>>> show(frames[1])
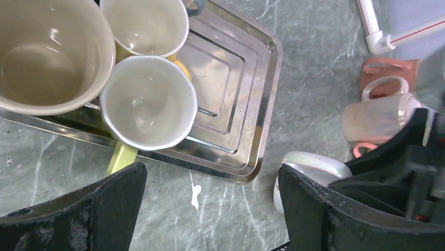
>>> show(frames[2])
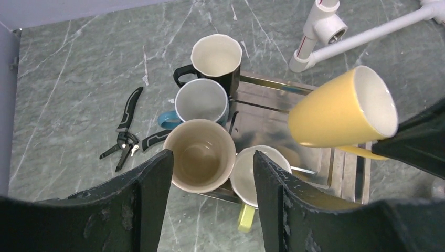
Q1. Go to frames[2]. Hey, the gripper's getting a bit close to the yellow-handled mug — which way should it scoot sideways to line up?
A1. Right

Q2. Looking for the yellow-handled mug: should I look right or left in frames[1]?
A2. Left

